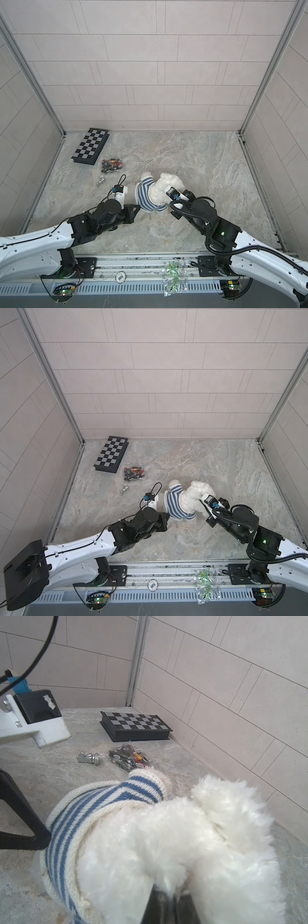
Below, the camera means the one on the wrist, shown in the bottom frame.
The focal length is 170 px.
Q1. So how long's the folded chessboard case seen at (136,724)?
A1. It measures roughly 0.260 metres.

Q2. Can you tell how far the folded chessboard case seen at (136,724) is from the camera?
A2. Its depth is about 0.625 metres.

